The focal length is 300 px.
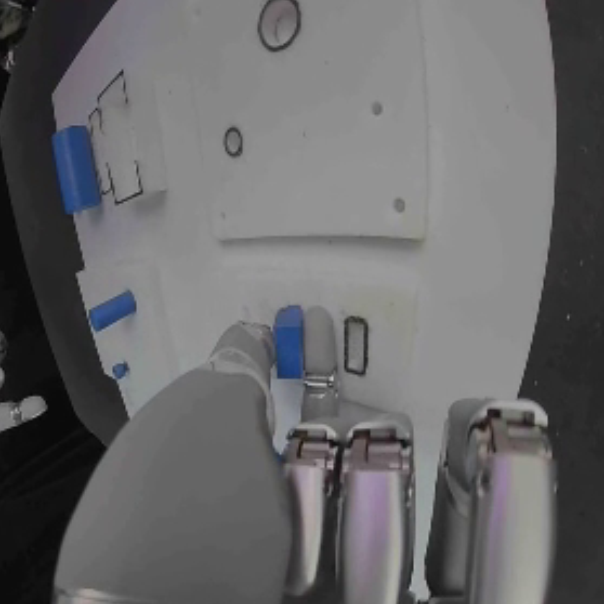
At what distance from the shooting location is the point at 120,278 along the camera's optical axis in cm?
22.2

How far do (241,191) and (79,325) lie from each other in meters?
0.360

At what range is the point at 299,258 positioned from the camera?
0.502ft

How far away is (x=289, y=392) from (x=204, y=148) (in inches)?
4.99

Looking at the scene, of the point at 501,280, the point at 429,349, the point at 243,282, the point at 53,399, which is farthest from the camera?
the point at 53,399

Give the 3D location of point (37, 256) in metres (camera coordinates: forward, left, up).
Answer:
(0.384, 0.448, 0.093)

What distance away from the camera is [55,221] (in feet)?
0.996

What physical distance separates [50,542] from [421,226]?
3.358ft

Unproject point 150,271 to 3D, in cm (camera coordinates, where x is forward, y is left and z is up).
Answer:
(20.6, 11.3, 2.3)

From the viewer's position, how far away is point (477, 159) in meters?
0.103

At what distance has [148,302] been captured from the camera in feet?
0.687

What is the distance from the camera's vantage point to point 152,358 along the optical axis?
23.0 cm

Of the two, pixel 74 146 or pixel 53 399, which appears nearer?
pixel 74 146

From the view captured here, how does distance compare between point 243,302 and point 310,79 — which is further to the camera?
point 243,302

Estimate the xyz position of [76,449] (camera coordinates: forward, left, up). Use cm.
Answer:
(90.1, 92.4, -44.3)

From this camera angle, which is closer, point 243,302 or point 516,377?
point 516,377

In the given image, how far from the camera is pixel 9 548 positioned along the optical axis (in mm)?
445

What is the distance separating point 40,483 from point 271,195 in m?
1.240

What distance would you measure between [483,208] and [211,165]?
0.434 ft

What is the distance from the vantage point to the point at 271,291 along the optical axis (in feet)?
0.516

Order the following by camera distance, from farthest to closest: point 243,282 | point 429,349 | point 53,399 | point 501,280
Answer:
point 53,399 > point 243,282 > point 429,349 > point 501,280

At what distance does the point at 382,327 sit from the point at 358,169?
0.184 feet

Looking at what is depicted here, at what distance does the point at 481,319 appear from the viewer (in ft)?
0.382
